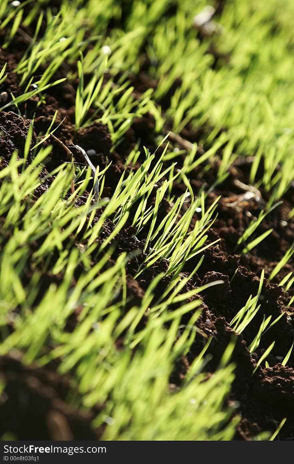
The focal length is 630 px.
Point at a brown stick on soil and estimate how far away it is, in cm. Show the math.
Location: (69, 157)
Opposite edges: (52, 134), (74, 193)
Size in pixels = sqrt((74 - 52)**2 + (193 - 134)**2) = 63 px
Actual size ~ 4.5 cm
Depth = focal length * actual size / size in pixels = 630 * 4.5 / 63 = 45.0 cm
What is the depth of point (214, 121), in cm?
53.6
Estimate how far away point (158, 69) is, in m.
0.580
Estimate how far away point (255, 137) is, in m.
0.536
